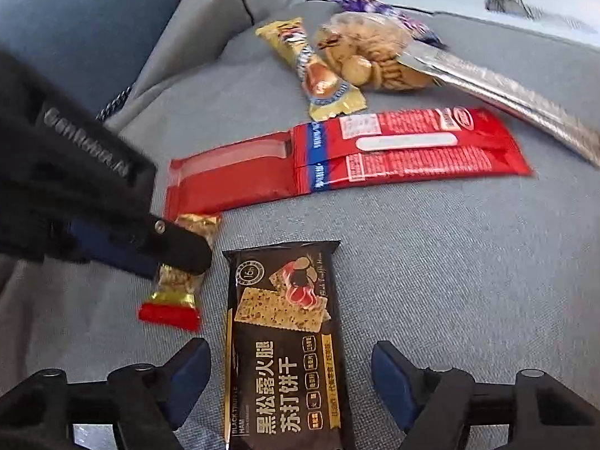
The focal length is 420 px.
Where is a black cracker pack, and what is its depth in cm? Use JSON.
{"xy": [288, 351], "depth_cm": 13.8}
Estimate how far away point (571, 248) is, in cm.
17.6
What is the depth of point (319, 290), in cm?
15.3
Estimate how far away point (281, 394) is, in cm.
12.8
